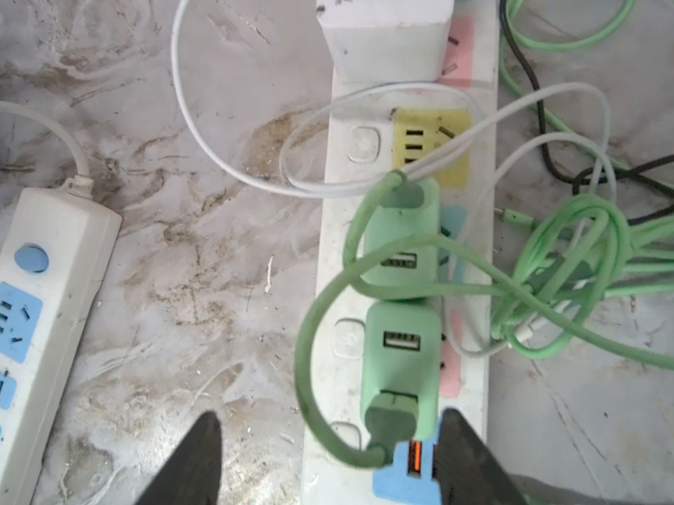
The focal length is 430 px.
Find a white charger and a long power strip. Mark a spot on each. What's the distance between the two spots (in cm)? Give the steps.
White charger: at (383, 28), depth ≈ 15.5 cm
Long power strip: at (396, 126), depth ≈ 19.9 cm
Offset in the image plane ≈ 2.9 cm
Depth offset = 19.9 − 15.5 = 4.4 cm
Total distance = √(offset in the image plane² + depth offset²) = √(2.9² + 4.4²) = 5.3 cm
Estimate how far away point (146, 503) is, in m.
0.069
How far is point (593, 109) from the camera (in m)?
0.209
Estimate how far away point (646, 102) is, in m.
0.204
